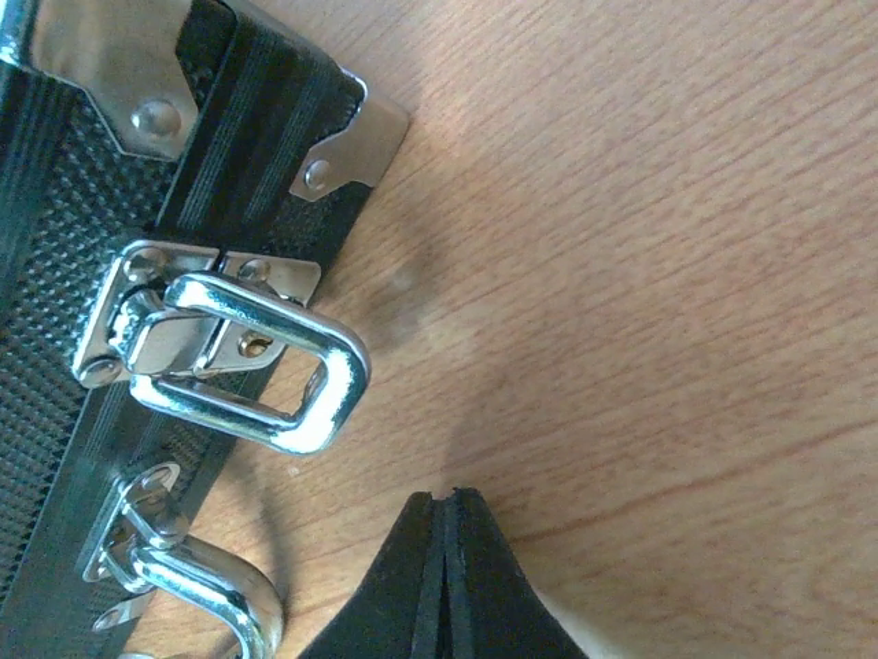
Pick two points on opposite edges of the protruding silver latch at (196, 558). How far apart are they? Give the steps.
Actual span ≈ 3.4 cm
Edges: (88, 539), (257, 569)
Span in pixels = √((257 - 88)² + (569 - 539)²) = 172 px
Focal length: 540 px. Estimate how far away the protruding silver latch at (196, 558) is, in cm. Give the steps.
Depth = focal length × actual span / span in pixels = 540 × 3.4 / 172 = 10.7 cm
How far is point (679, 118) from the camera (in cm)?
7.9
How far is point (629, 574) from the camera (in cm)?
8.3
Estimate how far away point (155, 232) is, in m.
0.076
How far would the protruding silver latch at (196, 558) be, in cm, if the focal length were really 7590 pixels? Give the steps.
Depth = focal length × actual span / span in pixels = 7590 × 3.4 / 172 = 150.0 cm
